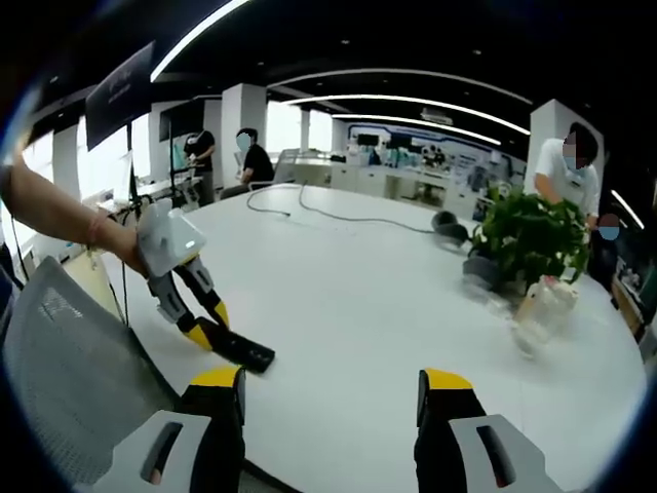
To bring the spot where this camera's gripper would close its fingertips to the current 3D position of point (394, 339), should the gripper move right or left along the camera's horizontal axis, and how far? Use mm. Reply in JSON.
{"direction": "right", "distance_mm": 90}

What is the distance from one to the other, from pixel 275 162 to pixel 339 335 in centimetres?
243.8

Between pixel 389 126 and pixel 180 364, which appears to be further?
pixel 389 126

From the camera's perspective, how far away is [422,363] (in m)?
0.27

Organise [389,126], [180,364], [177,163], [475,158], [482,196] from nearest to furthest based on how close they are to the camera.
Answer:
[180,364] → [177,163] → [482,196] → [475,158] → [389,126]

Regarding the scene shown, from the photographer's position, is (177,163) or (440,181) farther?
(440,181)

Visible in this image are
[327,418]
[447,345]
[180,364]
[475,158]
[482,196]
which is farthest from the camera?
[475,158]

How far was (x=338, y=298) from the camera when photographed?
15.36 inches

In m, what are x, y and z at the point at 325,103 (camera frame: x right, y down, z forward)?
(-0.075, -3.918, 4.201)

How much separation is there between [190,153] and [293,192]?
1.70 meters

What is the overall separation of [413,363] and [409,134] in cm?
527.1

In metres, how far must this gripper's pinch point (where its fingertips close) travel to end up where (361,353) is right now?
0.18

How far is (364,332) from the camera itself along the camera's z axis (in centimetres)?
32.3

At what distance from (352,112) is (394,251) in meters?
5.28

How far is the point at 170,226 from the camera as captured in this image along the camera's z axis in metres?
0.18

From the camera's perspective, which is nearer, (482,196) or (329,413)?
(329,413)

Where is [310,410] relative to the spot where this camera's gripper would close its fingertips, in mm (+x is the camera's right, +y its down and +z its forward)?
(-33, 113, 82)

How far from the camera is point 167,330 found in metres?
0.28

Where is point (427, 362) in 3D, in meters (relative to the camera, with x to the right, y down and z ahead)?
(0.144, 0.142, 0.270)

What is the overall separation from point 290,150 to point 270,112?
2099 mm

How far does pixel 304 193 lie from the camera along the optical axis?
110.8cm

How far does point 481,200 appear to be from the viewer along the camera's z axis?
2080 millimetres

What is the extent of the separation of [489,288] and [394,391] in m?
0.34

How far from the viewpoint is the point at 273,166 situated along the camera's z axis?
220.3 centimetres

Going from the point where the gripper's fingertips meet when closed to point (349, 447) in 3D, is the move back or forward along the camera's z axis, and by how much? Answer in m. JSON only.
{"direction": "forward", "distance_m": 0.042}

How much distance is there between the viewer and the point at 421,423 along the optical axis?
0.07 metres

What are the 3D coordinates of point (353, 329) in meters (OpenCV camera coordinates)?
(0.039, 0.102, 0.328)
